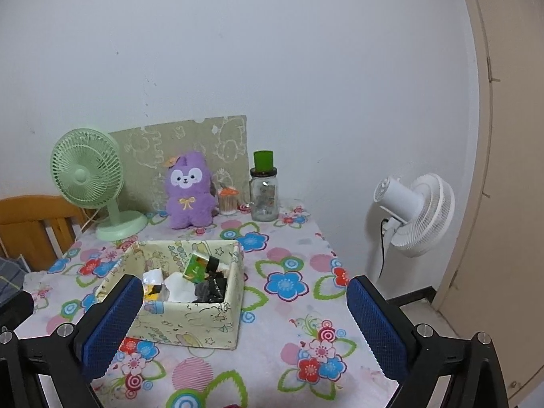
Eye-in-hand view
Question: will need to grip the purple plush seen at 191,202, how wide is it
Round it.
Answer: About 12 centimetres.

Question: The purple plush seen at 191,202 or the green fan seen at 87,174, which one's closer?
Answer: The green fan.

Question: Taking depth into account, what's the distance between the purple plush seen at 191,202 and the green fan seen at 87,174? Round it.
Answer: About 28 centimetres.

